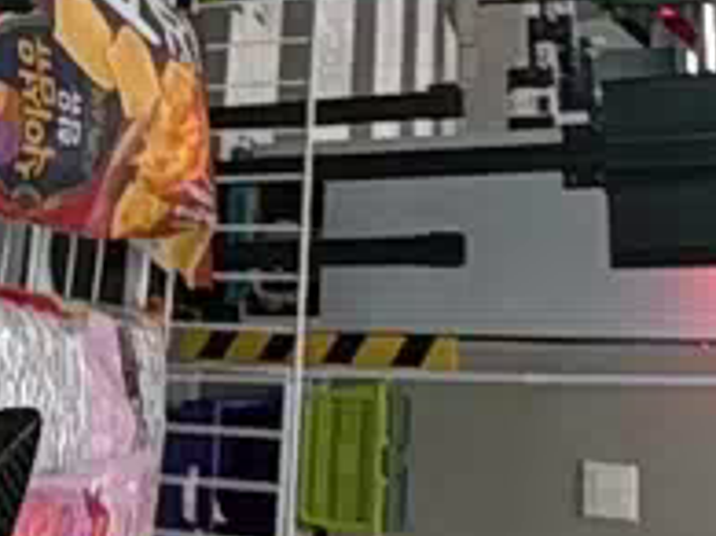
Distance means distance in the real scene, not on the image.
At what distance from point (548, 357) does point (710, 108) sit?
92.9 cm

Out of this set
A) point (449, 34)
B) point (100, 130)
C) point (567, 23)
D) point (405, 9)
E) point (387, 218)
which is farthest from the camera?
point (567, 23)

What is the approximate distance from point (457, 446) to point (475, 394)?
13.7cm

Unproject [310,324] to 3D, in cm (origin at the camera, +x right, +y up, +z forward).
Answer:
(-13.5, -15.5, 225.8)

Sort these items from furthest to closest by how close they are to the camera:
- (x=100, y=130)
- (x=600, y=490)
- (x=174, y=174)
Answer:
(x=600, y=490) > (x=174, y=174) > (x=100, y=130)

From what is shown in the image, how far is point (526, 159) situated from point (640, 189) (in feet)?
0.649

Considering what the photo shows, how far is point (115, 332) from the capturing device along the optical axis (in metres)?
0.349

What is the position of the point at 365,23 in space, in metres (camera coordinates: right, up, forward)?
(0.038, 1.298, 4.145)

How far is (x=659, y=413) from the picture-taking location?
6.286 ft

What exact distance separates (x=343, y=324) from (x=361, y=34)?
7.421 feet

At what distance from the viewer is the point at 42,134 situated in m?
0.266

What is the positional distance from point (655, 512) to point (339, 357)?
0.838 m

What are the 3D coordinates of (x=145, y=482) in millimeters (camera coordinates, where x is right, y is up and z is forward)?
(-94, -94, 359)

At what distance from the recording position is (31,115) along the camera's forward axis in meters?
0.261

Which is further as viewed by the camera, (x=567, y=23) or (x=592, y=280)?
(x=567, y=23)

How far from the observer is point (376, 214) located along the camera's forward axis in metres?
2.263

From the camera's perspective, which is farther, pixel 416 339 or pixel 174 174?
pixel 416 339

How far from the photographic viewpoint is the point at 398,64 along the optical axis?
4.761 metres

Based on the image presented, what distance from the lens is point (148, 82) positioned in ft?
1.085

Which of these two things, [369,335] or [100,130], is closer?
[100,130]

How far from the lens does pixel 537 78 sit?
30.202 ft

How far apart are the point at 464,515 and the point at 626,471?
0.405m

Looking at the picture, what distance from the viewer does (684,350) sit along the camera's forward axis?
1.958m
